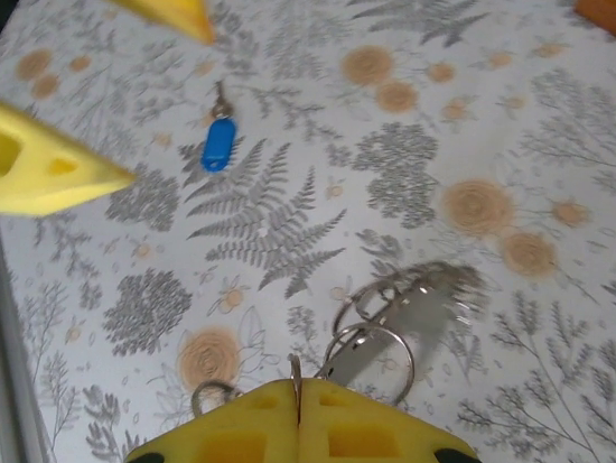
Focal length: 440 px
Q: does the camera sit more than 20cm from point (587, 259)
Reply YES or NO.
A: YES
Q: Give me the range from the camera to point (93, 177). In centimeters, please. Answer in a sentence.
A: The camera is separated from point (93, 177) by 10.6cm.
Q: Point (49, 10) is it farther from camera than point (439, 70)? Reply YES or NO.
A: YES
Q: how far away is point (581, 314) from the camera in this shot
In centimeters, please. Answer in a sentence.
A: Relative to the camera, point (581, 314) sits at a depth of 24.5cm.
Q: Compute the depth of point (2, 382) in camera coordinates. In centimeters, please. Answer in a sentence.
A: From where the picture was taken, point (2, 382) is about 29.1cm away.
